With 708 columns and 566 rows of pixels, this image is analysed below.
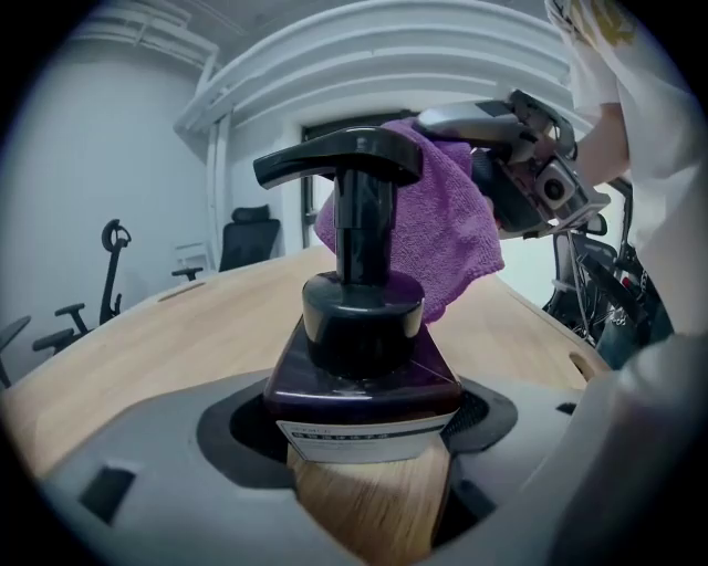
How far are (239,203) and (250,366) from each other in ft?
6.08

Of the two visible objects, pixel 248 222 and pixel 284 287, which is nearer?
pixel 284 287

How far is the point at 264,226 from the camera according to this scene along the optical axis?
3.930ft

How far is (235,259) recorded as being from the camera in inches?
43.89

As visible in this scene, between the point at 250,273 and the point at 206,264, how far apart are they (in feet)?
5.63

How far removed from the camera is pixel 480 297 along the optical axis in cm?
28.3

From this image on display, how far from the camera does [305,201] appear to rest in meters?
1.41

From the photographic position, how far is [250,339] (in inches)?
6.02

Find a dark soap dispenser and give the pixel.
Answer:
[362,355]

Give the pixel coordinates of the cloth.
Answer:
[437,238]

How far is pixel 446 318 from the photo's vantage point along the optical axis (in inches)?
8.61

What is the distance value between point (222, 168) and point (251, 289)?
165.4 centimetres

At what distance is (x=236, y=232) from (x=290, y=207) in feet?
1.63

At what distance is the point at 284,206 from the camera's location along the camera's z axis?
1.23 meters

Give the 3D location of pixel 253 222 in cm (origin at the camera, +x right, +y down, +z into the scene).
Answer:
(-87.4, -50.6, 119.6)

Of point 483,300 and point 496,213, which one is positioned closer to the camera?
point 496,213

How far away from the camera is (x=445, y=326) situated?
201mm

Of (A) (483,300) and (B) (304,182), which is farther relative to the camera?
(B) (304,182)

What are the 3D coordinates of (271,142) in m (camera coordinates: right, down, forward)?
(-0.746, -1.196, 1.058)
